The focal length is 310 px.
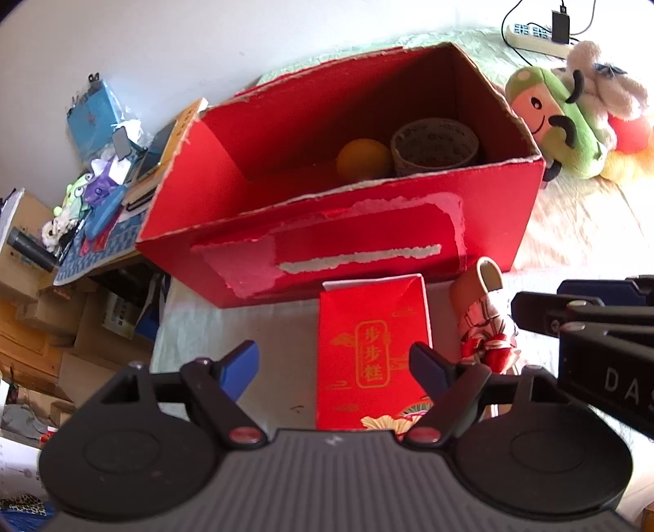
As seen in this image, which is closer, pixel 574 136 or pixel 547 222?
pixel 574 136

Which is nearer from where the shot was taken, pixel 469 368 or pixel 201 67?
pixel 469 368

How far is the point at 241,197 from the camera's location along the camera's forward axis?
0.382 m

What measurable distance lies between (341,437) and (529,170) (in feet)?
0.531

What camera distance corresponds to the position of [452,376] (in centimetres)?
9.4

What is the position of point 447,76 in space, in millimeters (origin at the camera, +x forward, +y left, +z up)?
(256, -115, 205)

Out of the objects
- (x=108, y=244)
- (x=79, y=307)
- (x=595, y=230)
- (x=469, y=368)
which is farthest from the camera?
(x=79, y=307)

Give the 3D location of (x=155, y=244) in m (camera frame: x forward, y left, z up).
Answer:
(0.204, 0.140, 0.022)

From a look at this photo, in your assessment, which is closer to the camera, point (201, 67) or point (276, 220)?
point (276, 220)

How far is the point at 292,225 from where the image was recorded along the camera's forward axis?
18.3cm

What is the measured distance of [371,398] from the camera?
18.6cm

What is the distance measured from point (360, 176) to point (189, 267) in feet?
0.594

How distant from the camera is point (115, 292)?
850 mm

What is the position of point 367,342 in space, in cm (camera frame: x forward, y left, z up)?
(20.5, -2.1, -4.8)

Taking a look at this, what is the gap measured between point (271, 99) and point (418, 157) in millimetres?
174

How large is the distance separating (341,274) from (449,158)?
19.0cm

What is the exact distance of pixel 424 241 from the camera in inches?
7.88

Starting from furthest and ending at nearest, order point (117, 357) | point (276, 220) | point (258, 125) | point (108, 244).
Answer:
point (117, 357) → point (108, 244) → point (258, 125) → point (276, 220)

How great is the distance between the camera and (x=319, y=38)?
0.553 meters

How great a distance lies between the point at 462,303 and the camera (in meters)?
0.215

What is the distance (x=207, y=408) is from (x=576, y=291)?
0.158 meters

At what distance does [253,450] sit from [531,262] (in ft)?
0.883

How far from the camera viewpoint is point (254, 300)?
289 millimetres
